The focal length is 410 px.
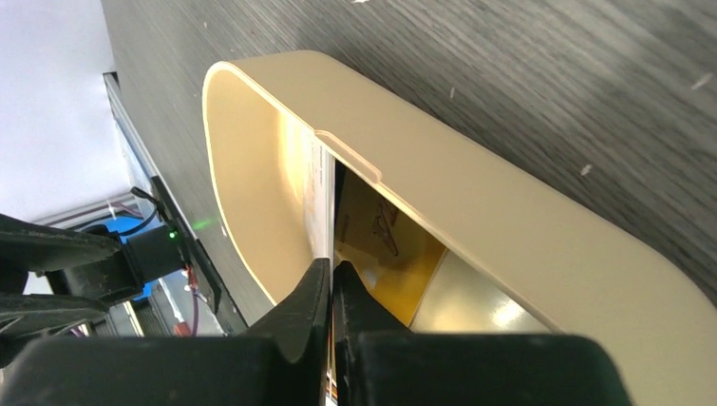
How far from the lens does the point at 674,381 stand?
71 mm

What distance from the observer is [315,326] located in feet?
0.274

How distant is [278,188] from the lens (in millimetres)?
207

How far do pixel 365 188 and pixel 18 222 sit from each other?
0.595 feet

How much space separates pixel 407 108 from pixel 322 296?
0.061 m

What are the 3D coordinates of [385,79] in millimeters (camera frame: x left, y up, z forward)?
(-9, 42, 142)

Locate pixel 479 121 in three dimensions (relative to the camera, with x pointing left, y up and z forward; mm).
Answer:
(-34, 23, 118)

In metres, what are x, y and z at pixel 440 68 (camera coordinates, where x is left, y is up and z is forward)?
(-0.024, 0.039, 0.122)

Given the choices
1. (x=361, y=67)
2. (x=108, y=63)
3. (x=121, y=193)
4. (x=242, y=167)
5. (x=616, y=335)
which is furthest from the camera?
(x=121, y=193)

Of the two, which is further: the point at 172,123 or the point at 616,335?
the point at 172,123

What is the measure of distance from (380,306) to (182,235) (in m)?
0.464

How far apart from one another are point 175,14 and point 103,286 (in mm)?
309

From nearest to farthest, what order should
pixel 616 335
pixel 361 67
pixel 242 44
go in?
pixel 616 335, pixel 361 67, pixel 242 44

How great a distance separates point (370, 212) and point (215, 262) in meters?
0.344

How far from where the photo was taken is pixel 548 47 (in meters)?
0.096

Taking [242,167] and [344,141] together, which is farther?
[242,167]

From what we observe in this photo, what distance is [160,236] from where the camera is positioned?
19.48 inches

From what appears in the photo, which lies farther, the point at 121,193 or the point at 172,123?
the point at 121,193

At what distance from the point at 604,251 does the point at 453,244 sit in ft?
0.107

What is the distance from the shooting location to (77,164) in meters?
0.698

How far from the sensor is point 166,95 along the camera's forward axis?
0.373 metres

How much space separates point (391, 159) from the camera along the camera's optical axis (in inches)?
3.97

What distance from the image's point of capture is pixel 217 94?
0.523ft
